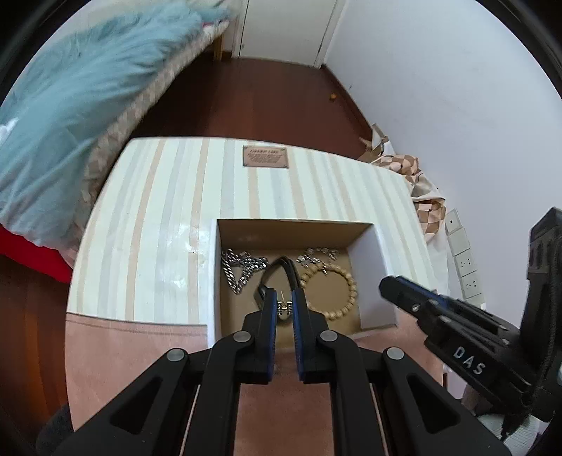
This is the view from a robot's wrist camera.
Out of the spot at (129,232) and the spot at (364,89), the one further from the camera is the spot at (364,89).
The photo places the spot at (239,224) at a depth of 20.9 cm.
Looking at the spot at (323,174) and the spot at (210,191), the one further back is the spot at (323,174).
